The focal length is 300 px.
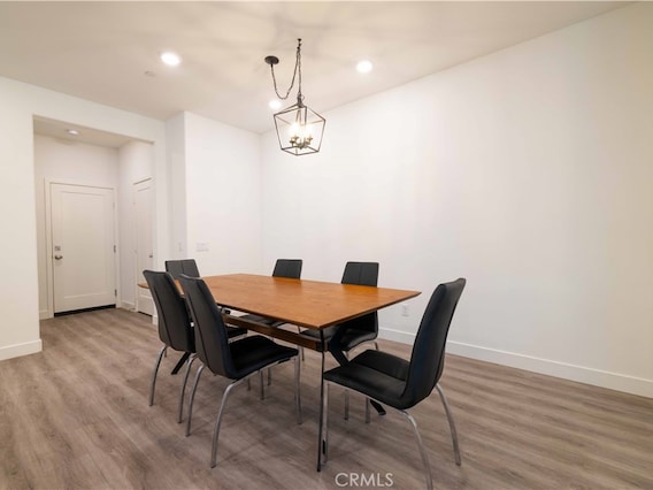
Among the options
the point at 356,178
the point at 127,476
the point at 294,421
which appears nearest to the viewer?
the point at 127,476

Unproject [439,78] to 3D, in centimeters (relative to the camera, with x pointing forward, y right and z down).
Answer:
(312, 115, -170)

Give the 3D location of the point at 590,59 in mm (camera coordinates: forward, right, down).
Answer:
(2412, 2064, -1455)

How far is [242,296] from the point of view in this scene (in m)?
2.04

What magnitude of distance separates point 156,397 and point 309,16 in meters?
3.08

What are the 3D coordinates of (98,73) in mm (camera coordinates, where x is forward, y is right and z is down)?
(3016, -2295, -1728)

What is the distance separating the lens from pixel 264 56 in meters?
2.76

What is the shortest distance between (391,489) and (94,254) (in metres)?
5.65

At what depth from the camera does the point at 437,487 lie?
145cm

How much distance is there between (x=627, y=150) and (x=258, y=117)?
12.7 feet

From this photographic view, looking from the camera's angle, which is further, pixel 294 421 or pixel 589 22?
pixel 589 22

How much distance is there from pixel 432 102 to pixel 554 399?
2.81m

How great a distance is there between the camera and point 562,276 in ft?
8.35

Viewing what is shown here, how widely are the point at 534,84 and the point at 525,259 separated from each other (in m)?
1.51

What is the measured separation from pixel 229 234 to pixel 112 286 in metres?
2.60

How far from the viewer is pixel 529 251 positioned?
269cm

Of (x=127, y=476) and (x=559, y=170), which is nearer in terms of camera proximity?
(x=127, y=476)

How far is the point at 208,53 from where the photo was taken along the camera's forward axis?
2723 millimetres

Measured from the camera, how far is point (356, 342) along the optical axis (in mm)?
2144

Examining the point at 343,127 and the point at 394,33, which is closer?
the point at 394,33

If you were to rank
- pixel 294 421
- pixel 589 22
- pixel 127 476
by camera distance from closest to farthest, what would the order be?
pixel 127 476, pixel 294 421, pixel 589 22

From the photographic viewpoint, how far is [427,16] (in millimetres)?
2313

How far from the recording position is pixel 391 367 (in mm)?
1651
